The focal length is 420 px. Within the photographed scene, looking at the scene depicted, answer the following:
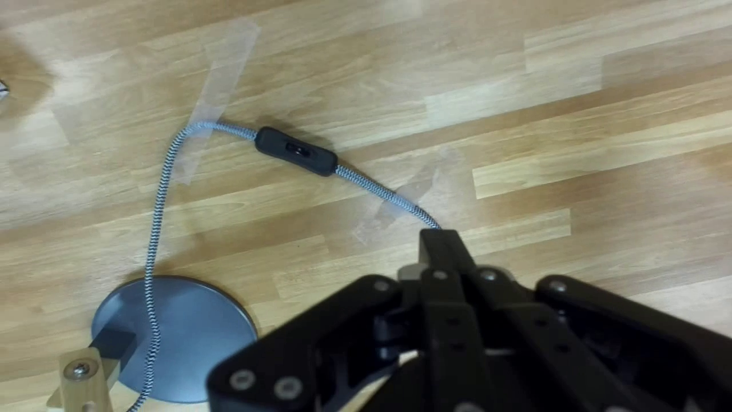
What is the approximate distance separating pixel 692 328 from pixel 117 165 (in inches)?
13.34

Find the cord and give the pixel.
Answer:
[155, 229]

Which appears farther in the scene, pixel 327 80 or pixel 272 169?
pixel 272 169

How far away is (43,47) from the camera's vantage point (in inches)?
10.72

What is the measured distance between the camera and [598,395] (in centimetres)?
7.3

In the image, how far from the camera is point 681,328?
0.10 m

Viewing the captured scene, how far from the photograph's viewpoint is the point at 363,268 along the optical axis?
357mm

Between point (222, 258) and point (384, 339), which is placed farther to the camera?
point (222, 258)

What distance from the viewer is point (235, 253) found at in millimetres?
344

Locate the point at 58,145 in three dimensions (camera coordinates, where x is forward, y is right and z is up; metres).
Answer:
(0.300, -0.220, 0.045)

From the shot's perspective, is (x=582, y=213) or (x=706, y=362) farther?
(x=582, y=213)

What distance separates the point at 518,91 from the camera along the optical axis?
0.989 ft

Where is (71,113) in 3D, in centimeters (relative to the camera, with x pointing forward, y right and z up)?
(29.1, -20.4, 6.6)

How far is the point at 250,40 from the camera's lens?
27.7 cm

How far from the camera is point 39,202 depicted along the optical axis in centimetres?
31.8

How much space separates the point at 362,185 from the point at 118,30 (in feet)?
0.62

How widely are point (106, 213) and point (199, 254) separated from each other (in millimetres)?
75

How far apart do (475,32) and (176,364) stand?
1.210 feet
